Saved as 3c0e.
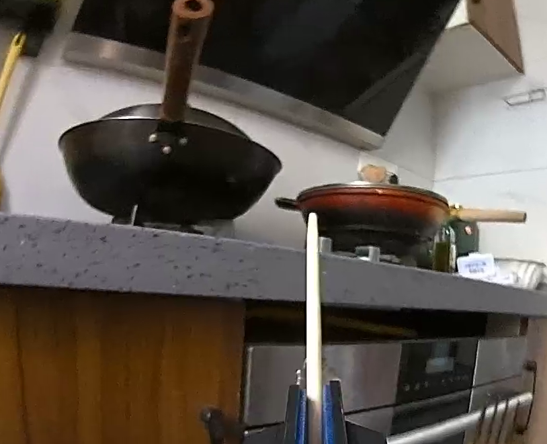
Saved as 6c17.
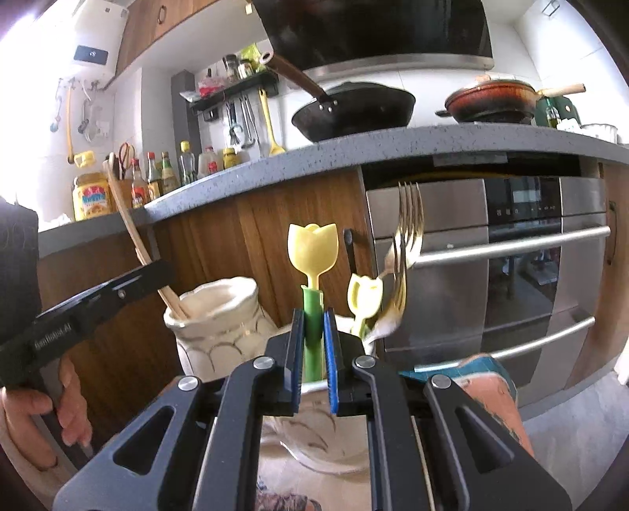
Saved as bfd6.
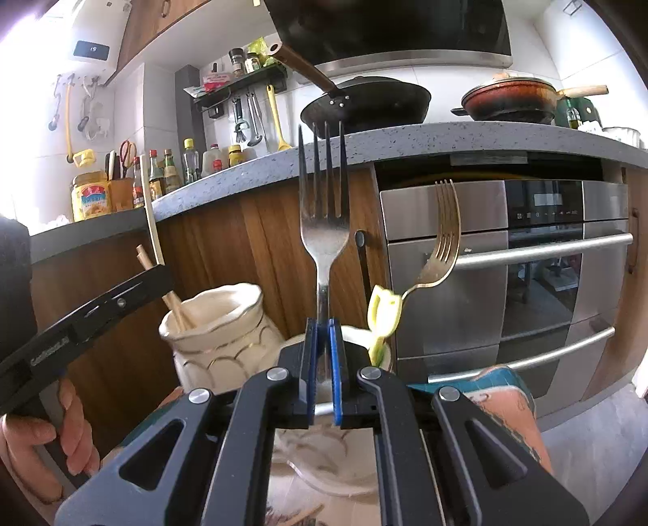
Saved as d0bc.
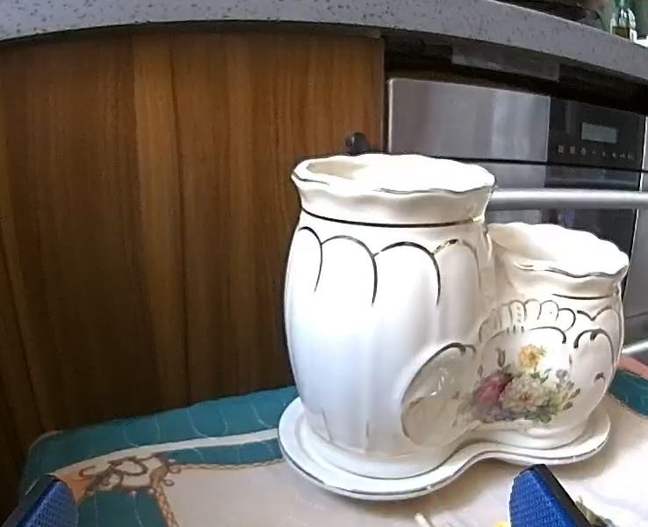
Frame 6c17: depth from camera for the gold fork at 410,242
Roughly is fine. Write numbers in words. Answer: fourteen centimetres
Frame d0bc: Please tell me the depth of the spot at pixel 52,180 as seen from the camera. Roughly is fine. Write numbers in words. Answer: thirty-nine centimetres
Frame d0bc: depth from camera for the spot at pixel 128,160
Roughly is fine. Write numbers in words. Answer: forty-one centimetres
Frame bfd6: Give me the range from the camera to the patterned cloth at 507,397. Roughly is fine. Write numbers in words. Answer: seventeen centimetres
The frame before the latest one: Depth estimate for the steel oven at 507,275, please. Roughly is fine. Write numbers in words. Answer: thirty-two centimetres
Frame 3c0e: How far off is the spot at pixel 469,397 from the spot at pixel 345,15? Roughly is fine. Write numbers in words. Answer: ninety-one centimetres
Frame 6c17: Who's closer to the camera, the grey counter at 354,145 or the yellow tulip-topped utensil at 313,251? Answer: the yellow tulip-topped utensil
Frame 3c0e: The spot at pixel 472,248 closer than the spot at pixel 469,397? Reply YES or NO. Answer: NO
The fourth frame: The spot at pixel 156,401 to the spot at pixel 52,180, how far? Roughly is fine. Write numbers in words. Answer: twenty-two centimetres
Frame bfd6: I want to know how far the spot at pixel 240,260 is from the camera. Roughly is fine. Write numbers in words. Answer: forty-three centimetres
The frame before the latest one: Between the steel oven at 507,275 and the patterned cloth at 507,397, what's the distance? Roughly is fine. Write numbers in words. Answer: twenty-two centimetres
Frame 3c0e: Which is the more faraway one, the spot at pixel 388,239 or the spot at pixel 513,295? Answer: the spot at pixel 388,239
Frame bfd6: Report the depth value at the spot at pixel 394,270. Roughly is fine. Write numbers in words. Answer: thirty-seven centimetres
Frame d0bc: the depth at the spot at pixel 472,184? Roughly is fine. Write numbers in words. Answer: twenty centimetres
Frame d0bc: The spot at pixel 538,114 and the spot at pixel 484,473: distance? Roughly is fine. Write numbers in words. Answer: forty-two centimetres
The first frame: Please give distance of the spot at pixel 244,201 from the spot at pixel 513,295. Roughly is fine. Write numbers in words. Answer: forty-six centimetres
